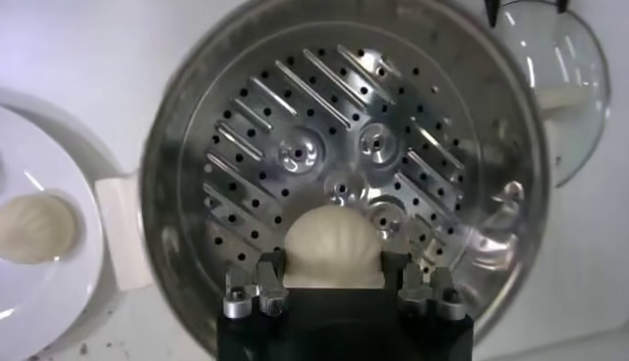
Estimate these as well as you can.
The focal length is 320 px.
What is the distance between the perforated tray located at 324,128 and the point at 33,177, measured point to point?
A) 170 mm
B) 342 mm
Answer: B) 342 mm
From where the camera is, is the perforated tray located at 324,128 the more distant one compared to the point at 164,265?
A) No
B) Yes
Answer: B) Yes
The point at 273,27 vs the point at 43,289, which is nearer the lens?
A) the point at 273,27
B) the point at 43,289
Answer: A) the point at 273,27
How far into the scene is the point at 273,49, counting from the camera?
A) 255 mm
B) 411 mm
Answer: A) 255 mm
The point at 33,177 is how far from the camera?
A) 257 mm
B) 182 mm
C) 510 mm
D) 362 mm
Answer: D) 362 mm
